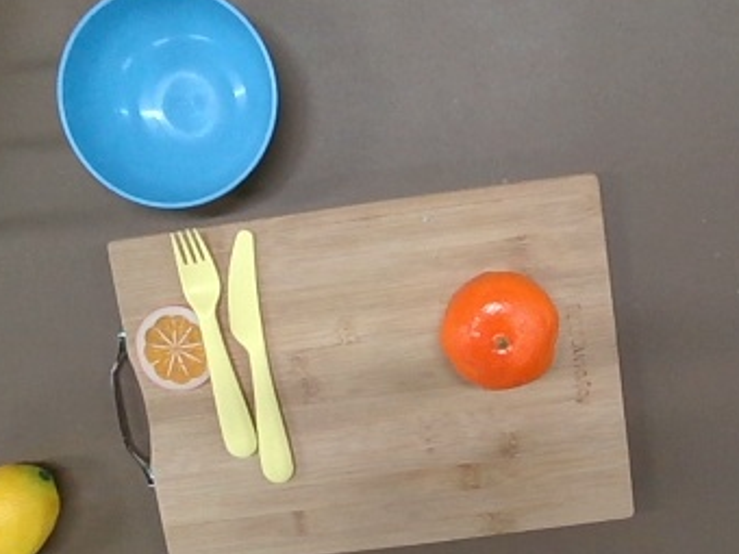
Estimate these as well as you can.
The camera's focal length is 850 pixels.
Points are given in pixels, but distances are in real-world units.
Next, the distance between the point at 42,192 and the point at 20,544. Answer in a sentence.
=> The estimated distance from the point at 20,544 to the point at 42,192 is 23.9 centimetres.
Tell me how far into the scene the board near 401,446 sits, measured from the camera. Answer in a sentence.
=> By my estimate, the board near 401,446 is 57.6 centimetres from the camera.
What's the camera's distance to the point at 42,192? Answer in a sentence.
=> Along the camera's viewing axis, the point at 42,192 is 59.3 centimetres out.
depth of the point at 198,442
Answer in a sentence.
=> Along the camera's viewing axis, the point at 198,442 is 58.8 centimetres out.
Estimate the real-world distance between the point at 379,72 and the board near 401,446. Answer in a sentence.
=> The real-world distance between the point at 379,72 and the board near 401,446 is approximately 25.2 centimetres.
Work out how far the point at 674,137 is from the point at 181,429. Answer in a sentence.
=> The direct distance between the point at 674,137 and the point at 181,429 works out to 38.8 centimetres.
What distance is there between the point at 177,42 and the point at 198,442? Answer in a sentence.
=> The vector from the point at 177,42 to the point at 198,442 has a length of 26.7 centimetres.
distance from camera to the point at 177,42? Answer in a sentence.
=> The estimated depth of the point at 177,42 from the camera is 55.2 centimetres.
